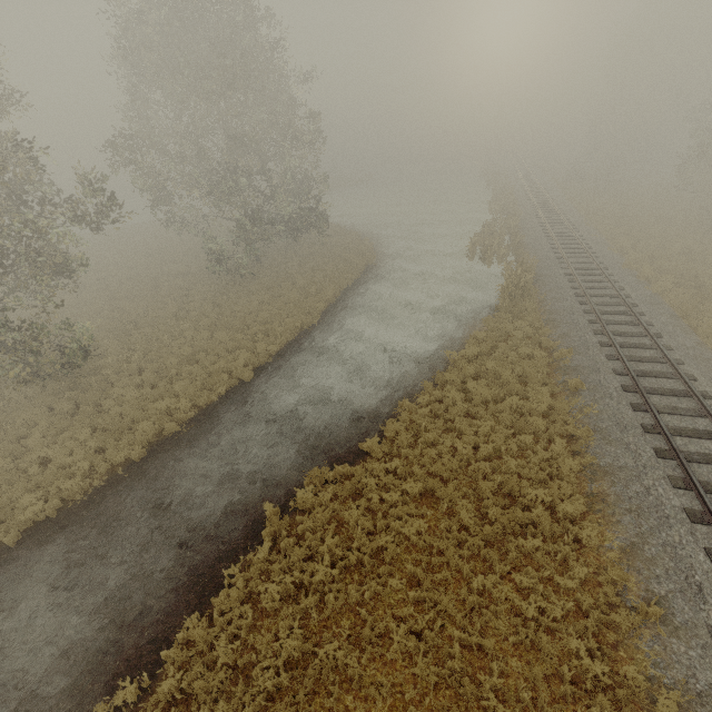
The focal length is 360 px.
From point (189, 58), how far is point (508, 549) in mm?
27708

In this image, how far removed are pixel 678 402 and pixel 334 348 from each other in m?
13.6

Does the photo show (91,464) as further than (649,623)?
Yes

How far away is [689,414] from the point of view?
36.8 feet

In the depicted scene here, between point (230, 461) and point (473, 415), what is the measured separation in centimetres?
891

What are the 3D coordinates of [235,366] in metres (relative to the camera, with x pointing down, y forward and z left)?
(0.50, 16.86, 5.72)

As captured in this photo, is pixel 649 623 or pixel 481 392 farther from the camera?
pixel 481 392

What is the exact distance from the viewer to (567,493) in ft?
33.1

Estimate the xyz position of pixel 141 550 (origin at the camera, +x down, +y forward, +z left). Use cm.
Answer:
(551, 1011, 608)

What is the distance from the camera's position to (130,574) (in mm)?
9570

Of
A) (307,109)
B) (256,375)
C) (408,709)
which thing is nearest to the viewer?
(408,709)

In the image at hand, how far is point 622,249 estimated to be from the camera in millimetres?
24516

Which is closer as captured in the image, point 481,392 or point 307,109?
point 481,392

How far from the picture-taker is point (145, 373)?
1677cm

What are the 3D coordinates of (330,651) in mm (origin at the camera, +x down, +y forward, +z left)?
(5950, 7172, 504)

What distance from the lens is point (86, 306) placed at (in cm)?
2542

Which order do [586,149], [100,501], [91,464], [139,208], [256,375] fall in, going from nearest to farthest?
1. [100,501]
2. [91,464]
3. [256,375]
4. [586,149]
5. [139,208]

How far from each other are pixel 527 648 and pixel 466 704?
1.69 metres

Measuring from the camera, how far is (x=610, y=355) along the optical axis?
14141 mm

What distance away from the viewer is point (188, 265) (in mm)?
30406

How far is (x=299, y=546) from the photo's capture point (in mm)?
9672

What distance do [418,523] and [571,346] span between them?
10.5 meters
